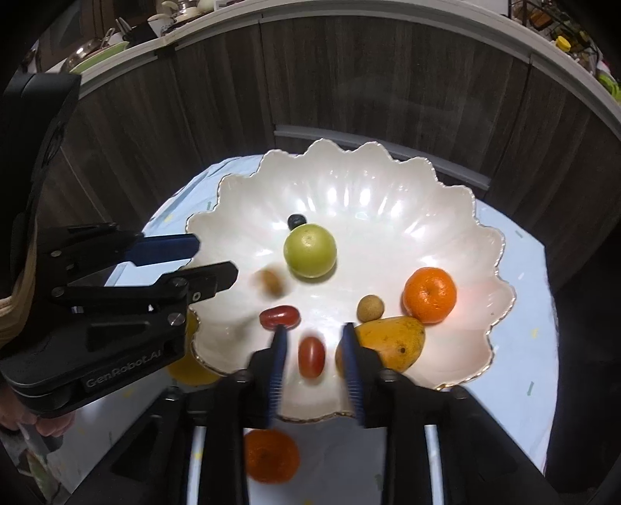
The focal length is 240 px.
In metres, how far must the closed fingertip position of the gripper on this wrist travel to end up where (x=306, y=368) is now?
0.035

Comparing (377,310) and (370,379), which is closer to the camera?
(370,379)

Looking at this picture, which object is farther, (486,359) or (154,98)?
(154,98)

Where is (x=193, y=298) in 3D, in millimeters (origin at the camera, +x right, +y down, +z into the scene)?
(-61, 15, 109)

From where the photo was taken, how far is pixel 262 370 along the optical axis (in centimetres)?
8.3

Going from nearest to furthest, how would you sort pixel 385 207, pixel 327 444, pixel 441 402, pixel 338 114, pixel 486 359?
pixel 441 402
pixel 486 359
pixel 327 444
pixel 385 207
pixel 338 114

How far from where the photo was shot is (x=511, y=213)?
44.5 cm

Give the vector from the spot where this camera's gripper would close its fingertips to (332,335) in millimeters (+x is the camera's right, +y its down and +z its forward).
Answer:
(14, 19, 66)

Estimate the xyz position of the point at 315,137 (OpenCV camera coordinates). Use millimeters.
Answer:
(3, -338, 557)

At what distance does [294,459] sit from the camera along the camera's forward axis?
12.3 centimetres

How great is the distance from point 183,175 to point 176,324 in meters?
0.908

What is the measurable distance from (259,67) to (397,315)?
63.3 cm

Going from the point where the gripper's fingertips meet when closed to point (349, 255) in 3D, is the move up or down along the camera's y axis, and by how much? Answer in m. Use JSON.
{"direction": "up", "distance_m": 0.050}

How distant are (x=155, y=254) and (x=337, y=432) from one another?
7.23 inches

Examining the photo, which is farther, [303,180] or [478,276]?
[303,180]

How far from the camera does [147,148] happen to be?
571 mm

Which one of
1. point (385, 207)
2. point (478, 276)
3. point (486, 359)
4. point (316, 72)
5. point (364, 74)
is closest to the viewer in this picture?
point (486, 359)

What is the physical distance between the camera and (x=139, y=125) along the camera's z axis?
0.497 m

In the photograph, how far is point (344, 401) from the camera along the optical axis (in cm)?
13.1

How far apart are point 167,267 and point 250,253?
0.108 m

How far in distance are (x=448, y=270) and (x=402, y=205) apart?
9.0cm

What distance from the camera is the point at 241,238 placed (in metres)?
0.236

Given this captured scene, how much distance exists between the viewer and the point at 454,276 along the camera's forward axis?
20.2 cm

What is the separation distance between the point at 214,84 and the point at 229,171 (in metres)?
0.452

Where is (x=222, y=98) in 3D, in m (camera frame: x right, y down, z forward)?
(-0.276, -0.507, 0.547)

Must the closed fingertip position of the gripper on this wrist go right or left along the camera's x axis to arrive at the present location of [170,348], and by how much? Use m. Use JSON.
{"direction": "left", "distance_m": 0.055}

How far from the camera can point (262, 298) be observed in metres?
0.216
